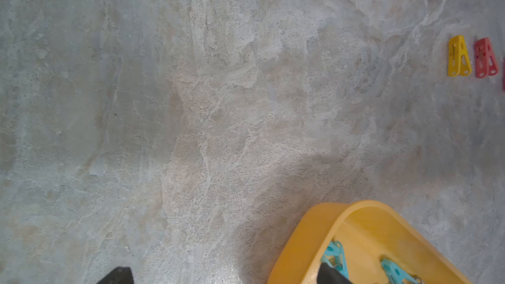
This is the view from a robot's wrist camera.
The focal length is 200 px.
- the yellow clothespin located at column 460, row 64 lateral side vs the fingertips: Right.
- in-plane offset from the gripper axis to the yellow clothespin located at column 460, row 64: Right by 345 millimeters, then up by 68 millimeters.
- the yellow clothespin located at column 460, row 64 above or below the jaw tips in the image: Above.
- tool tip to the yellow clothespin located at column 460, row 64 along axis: 263 millimeters.
